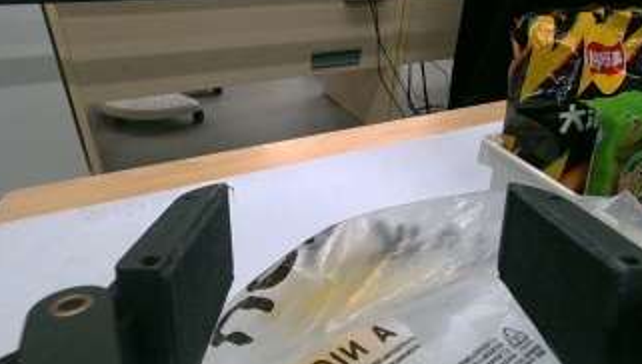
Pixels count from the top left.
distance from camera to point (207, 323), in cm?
About 8 cm
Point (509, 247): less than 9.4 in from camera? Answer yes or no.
Yes
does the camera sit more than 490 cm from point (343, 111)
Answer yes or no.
No
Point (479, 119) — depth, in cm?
About 65 cm
